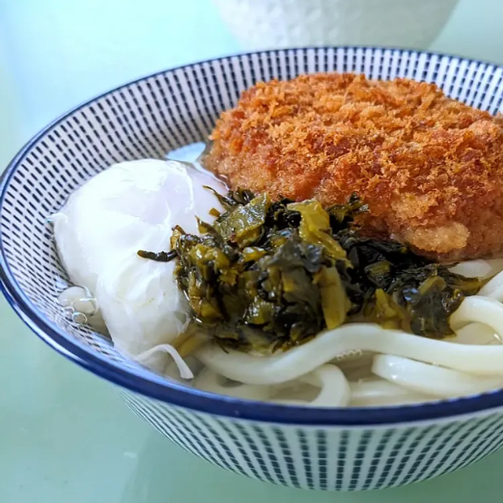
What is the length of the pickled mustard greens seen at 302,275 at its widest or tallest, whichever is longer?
~8.1 cm.

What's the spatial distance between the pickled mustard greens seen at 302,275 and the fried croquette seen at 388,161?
~5.0 cm.

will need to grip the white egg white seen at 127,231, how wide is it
~4.8 cm.

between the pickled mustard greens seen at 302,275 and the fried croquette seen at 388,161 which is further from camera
The fried croquette.

